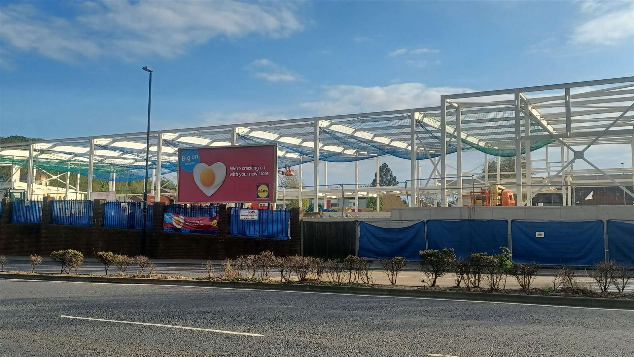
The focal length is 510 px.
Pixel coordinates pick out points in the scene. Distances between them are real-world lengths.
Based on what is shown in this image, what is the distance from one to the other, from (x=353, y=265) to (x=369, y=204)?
2212 inches

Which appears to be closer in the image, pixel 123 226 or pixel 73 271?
pixel 73 271

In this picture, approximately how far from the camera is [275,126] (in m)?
28.5

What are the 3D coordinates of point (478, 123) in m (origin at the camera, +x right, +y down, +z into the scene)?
(8.21, -2.80, 25.83)

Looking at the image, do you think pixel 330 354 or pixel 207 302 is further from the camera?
pixel 207 302

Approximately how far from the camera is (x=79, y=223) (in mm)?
27516

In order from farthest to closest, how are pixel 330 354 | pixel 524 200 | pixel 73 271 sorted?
pixel 524 200 > pixel 73 271 > pixel 330 354

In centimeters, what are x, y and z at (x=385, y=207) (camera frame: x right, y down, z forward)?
(434, 182, 3231)

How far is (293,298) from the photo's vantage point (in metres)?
11.9

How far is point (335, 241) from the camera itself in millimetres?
23078

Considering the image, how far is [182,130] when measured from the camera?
1199 inches

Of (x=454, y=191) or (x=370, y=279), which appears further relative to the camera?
(x=454, y=191)

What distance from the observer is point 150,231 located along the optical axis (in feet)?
84.3

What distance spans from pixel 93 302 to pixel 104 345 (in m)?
4.47

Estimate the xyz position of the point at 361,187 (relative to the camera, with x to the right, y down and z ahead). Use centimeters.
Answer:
(367, 73, 4228)

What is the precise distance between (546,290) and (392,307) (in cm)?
410

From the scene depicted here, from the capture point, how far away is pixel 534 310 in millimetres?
10172

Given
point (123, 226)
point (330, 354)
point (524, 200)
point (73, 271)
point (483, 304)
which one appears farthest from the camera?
point (524, 200)

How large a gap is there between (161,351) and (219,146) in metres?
20.5

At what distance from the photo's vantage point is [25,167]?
4347 cm

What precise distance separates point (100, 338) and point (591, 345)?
7049mm

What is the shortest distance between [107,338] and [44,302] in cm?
462

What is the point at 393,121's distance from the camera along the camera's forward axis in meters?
26.5
